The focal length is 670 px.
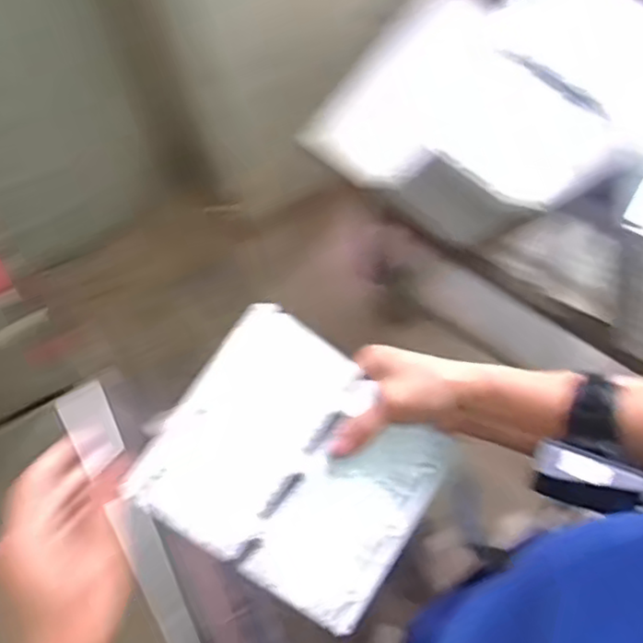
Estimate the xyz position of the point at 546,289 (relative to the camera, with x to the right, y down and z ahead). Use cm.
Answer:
(34.8, -4.9, 102.7)

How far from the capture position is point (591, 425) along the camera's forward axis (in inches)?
17.34

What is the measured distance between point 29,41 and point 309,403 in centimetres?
84.8

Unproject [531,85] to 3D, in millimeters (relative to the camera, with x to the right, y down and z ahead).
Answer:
(289, -325, 906)

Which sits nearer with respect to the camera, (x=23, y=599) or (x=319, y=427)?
(x=23, y=599)

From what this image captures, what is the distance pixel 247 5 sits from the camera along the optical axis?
40.23 inches

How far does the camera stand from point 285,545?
0.47m

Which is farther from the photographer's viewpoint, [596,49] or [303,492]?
[596,49]

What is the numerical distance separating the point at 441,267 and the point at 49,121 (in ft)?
2.26

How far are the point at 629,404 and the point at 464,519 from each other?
0.28m

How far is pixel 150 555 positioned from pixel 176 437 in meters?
0.22

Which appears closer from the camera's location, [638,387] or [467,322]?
[638,387]

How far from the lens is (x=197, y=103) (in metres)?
1.20

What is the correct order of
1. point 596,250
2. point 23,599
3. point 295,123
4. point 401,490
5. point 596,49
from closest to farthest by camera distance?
point 23,599 → point 401,490 → point 596,250 → point 596,49 → point 295,123

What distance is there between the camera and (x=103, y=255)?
45.37 inches

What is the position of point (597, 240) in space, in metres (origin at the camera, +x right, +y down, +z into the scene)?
(0.352, -0.103, 0.844)

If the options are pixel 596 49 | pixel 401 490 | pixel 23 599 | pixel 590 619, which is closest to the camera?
pixel 590 619

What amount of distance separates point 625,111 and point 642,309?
1.046 feet

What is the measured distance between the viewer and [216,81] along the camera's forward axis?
3.619 ft

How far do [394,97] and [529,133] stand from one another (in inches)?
8.84

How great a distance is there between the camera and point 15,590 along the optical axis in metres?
0.35

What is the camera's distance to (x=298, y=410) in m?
0.48

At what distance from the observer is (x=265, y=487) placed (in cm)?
47.6
